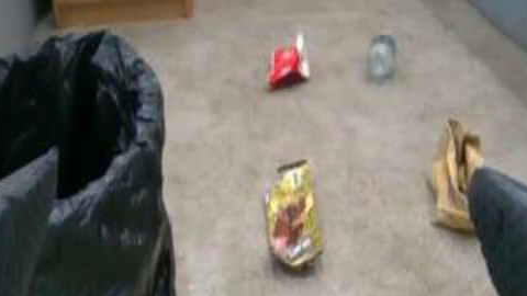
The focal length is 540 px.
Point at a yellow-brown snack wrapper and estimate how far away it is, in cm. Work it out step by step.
Position in the image: (292, 217)
Edges: (266, 221), (316, 213)
Size in the image = sqrt((316 - 266)**2 + (221 - 213)**2) = 51 px
Actual size ~ 7.3 cm
Distance from the camera = focal length * actual size / size in the image = 540 * 7.3 / 51 = 77.3 cm
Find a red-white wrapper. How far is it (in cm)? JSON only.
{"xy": [286, 63], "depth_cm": 115.5}
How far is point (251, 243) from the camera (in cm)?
76.8
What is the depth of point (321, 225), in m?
0.789
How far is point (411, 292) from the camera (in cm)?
67.6
